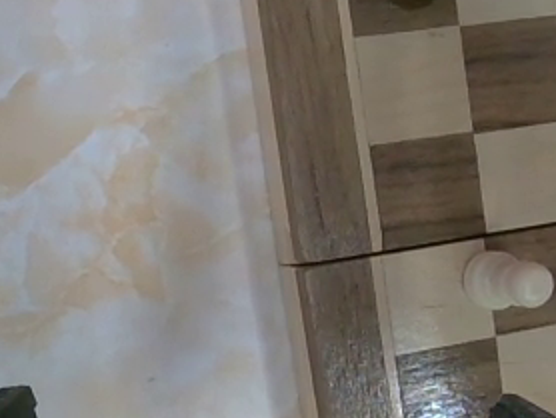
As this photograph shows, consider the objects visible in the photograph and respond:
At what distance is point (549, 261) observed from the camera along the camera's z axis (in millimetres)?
228

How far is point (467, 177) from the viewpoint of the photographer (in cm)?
22.4

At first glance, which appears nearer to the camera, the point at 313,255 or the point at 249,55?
the point at 313,255

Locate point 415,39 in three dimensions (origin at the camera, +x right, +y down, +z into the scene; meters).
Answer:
(0.037, -0.046, 0.223)

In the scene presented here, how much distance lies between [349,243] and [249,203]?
1.45 inches

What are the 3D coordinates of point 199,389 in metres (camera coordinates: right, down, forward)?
(-0.024, 0.054, 0.232)

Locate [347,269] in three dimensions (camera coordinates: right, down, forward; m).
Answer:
(0.019, 0.017, 0.216)

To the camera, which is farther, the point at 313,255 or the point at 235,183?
the point at 235,183

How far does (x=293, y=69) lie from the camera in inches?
8.51

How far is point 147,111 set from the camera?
0.233 metres

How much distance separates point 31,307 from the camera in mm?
223

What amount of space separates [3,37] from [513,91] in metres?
0.145

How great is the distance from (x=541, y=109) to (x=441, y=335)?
7.0cm

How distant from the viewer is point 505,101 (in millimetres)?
228

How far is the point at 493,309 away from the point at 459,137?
0.050 meters

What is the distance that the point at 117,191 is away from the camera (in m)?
0.230

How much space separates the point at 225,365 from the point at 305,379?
0.087 feet

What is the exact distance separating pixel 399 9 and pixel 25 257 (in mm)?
126

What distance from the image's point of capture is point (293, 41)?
0.216 metres

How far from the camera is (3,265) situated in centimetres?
22.2
